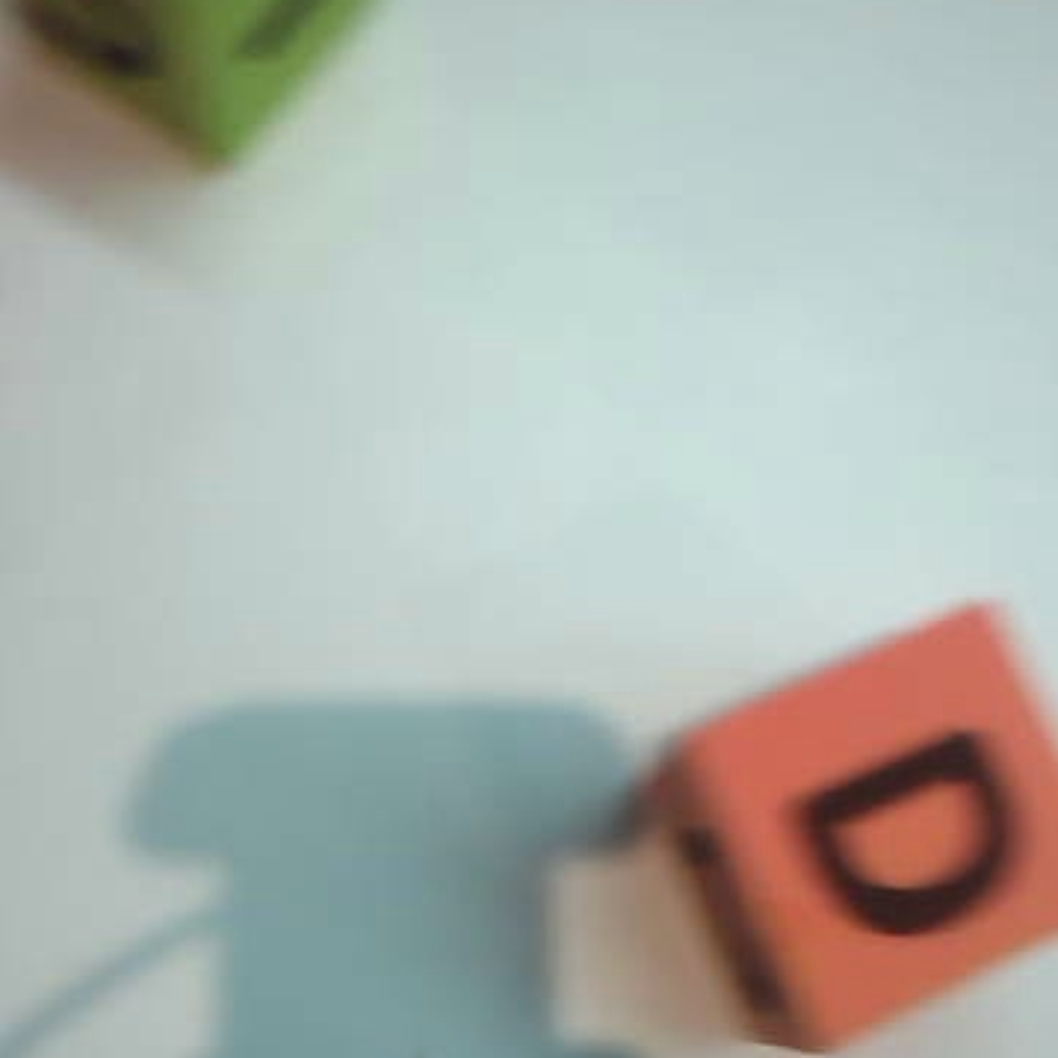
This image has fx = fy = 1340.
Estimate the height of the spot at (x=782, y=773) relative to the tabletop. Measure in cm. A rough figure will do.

5 centimetres

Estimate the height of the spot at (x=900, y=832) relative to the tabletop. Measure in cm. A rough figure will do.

5 centimetres

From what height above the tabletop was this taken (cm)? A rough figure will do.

24 centimetres

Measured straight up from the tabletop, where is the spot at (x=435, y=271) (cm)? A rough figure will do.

0 centimetres

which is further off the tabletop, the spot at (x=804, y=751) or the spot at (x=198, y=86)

the spot at (x=804, y=751)

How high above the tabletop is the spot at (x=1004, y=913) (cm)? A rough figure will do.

5 centimetres

